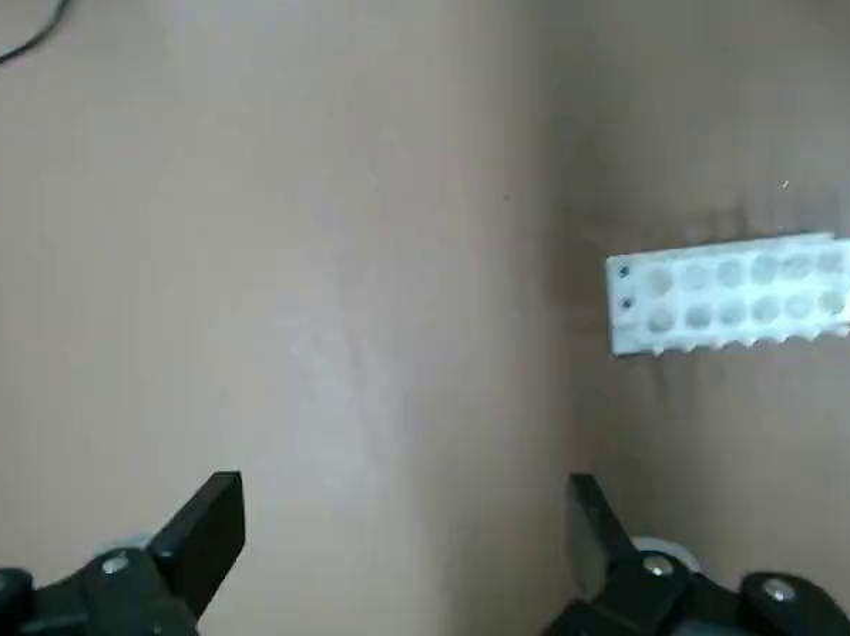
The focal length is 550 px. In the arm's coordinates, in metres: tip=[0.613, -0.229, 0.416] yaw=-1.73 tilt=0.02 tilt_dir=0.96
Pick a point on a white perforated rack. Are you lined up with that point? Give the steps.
White perforated rack: pixel (807, 286)
Spot straight below the gripper: (445, 304)
Offset right in the image ≈ 0.308 m
Offset up in the image ≈ 0.026 m
Image right, in the arm's axes = (cos(yaw), sin(yaw)) = (cos(-1.73), sin(-1.73)) = (-0.159, -0.987)
Image up, in the arm's axes = (-sin(yaw), cos(yaw)) = (0.987, -0.159)
Move = offset right × image right + offset up × image up = 0.308 × (-0.159, -0.987) + 0.026 × (0.987, -0.159) = (-0.023, -0.308) m
New position = tip + move = (0.613, -0.229) + (-0.023, -0.308) = (0.590, -0.537) m
Distance to move = √((-0.023)² + (-0.308)²) = 0.309 m
Lined up (within 0.02 m)? 0.309 ≥ 0.02, so no
